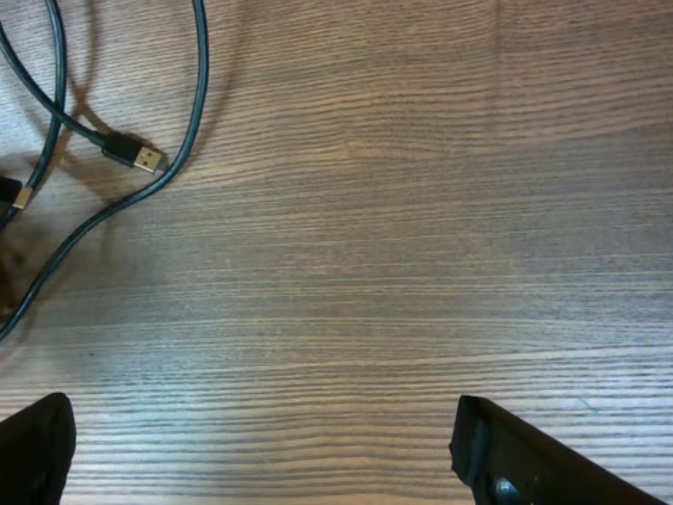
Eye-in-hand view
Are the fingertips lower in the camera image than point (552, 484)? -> no
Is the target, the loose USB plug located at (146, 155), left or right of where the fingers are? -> left
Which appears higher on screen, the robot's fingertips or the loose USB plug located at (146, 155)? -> the loose USB plug located at (146, 155)
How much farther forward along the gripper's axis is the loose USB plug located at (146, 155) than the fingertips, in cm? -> 19.2
